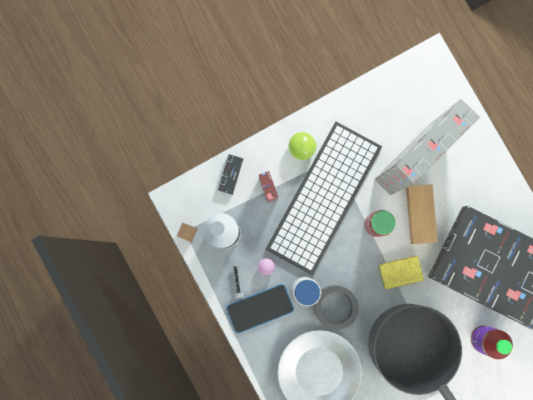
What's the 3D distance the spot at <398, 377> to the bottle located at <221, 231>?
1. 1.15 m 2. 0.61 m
2
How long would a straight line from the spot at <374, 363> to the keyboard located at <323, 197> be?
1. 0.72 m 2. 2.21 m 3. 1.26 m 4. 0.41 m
4
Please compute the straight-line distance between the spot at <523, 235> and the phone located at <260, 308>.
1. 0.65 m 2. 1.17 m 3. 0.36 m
1
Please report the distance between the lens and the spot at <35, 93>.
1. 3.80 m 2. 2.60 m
2
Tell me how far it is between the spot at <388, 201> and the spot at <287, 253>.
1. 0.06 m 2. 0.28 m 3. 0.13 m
2
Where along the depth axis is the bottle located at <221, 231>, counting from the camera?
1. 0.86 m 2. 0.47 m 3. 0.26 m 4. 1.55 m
4
